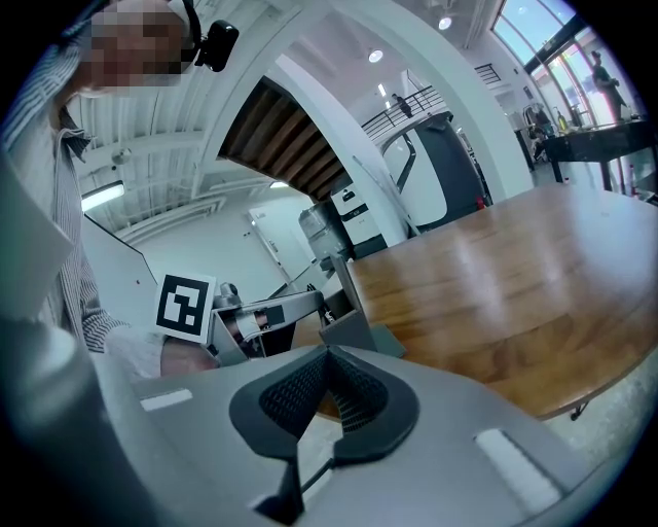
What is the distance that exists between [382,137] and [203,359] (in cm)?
718.7

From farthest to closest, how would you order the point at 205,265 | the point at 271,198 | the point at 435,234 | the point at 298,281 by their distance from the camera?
1. the point at 271,198
2. the point at 298,281
3. the point at 205,265
4. the point at 435,234

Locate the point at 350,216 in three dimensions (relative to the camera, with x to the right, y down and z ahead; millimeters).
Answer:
(259, -624, 1928)

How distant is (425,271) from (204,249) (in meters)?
3.322

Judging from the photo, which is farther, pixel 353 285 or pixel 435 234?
pixel 435 234

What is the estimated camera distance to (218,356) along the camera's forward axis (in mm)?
113

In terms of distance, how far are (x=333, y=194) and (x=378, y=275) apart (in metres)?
1.752

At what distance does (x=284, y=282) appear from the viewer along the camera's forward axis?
11.434 feet

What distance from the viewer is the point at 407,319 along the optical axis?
236 mm

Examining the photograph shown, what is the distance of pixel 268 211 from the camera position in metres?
3.674

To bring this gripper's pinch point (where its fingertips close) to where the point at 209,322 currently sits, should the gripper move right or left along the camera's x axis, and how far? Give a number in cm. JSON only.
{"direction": "left", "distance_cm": 10.2}

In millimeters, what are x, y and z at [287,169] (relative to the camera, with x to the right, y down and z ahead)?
(-730, -1652, 2375)

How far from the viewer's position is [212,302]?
0.122 metres

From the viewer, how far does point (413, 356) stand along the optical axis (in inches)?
6.79

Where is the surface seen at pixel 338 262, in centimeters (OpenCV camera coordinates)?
(0.9, -0.2, 15.6)

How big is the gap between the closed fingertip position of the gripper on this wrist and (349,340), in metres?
0.072

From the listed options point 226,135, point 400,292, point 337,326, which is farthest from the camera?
point 226,135

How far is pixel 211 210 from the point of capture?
2.516 m

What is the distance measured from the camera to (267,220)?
11.754 feet

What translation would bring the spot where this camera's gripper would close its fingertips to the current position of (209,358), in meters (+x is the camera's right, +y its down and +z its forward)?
(-0.108, 0.036, 0.006)

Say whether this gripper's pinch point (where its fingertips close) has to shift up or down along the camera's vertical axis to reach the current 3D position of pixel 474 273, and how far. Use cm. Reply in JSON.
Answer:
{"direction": "up", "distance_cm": 3.9}

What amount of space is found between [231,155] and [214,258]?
1.815 metres

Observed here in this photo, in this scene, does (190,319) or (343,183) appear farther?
(343,183)

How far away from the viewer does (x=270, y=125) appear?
1566mm

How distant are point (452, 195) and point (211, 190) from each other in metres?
3.260

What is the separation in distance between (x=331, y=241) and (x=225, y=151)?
2.112 metres
